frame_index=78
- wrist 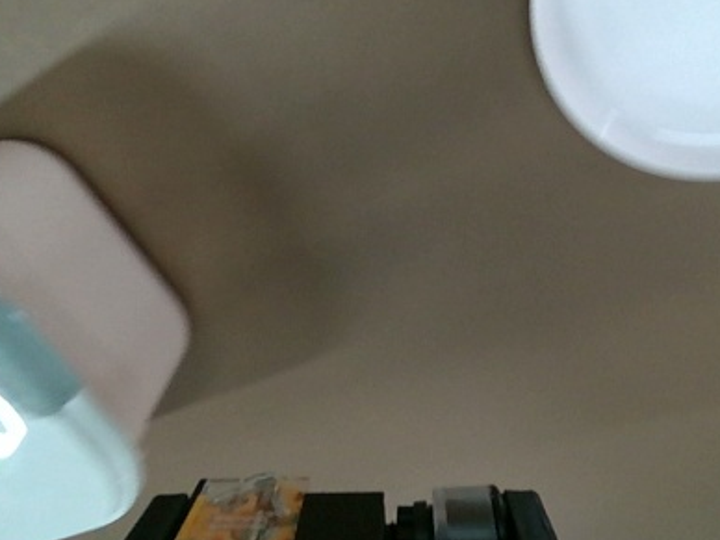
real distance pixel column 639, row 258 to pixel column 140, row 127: 31.7 cm
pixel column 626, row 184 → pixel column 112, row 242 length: 32.1 cm
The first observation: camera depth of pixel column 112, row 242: 47.2 cm
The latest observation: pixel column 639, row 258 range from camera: 42.0 cm
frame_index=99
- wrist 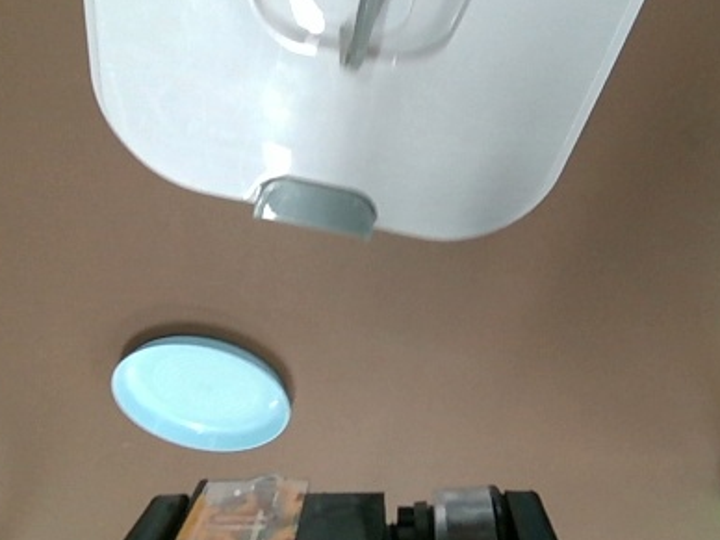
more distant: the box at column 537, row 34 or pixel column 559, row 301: pixel column 559, row 301
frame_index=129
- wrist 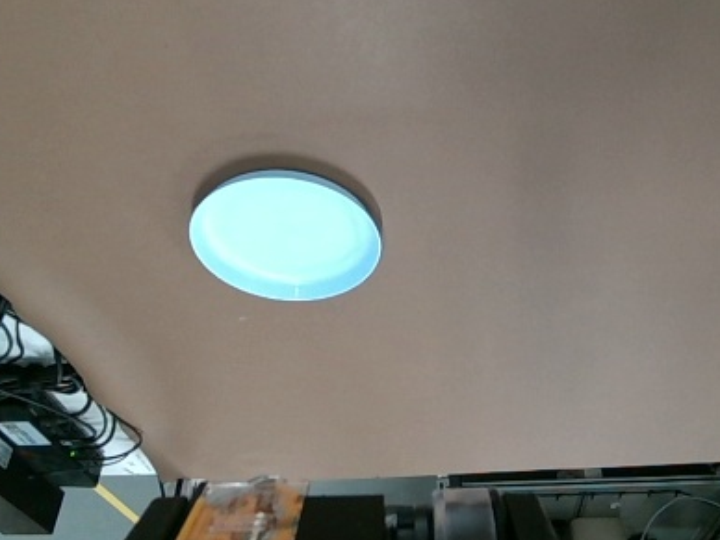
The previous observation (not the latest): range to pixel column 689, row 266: 59.5 cm
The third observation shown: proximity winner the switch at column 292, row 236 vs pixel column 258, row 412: the switch at column 292, row 236
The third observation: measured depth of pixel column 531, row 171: 64.2 cm
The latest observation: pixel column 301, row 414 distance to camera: 104.9 cm
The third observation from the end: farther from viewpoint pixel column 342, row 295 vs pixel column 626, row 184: pixel column 342, row 295
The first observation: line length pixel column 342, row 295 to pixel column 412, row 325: 5.2 cm
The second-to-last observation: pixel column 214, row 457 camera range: 88.1 cm
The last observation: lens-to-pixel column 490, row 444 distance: 111.0 cm
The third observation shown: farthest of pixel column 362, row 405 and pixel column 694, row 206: pixel column 362, row 405
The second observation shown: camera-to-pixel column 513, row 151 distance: 35.8 cm
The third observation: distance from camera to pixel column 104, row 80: 58.4 cm
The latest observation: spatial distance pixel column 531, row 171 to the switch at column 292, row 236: 24.2 cm
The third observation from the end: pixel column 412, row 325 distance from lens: 48.8 cm
